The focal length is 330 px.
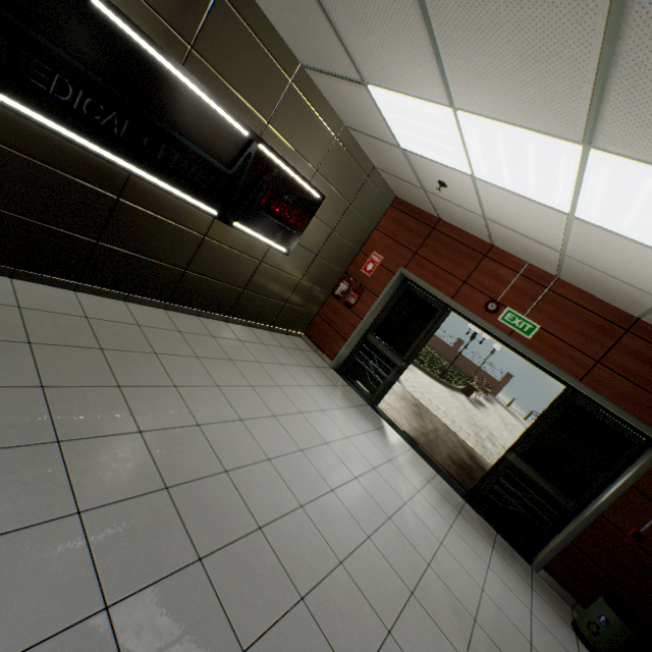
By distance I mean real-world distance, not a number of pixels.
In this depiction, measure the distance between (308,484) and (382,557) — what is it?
86cm

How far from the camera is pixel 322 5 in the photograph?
2.42m

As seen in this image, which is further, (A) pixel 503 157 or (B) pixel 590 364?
(B) pixel 590 364

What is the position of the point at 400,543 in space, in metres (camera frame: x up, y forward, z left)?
(-2.06, 3.09, -0.71)

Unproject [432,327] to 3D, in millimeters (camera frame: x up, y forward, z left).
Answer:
(-26, 5625, -1837)

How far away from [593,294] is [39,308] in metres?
6.21

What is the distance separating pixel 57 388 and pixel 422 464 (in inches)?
180

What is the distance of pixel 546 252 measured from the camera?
396cm

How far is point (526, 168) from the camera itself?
8.74 ft

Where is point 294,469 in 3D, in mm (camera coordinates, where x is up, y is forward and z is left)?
(-1358, 3094, 295)

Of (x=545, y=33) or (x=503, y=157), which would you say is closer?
(x=545, y=33)

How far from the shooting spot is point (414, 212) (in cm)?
585

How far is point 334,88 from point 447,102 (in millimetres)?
1590

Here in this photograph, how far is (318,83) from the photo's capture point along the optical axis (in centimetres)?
370

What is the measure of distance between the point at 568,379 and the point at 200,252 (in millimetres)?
5070

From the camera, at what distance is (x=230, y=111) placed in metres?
3.35

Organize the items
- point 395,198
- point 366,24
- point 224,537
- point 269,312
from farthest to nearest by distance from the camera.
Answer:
point 395,198 → point 269,312 → point 366,24 → point 224,537

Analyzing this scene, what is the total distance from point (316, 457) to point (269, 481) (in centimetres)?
79

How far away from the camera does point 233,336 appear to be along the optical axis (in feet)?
15.8

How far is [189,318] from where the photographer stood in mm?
4484

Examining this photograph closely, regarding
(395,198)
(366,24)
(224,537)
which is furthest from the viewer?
(395,198)

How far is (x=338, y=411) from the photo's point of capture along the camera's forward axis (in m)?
4.79
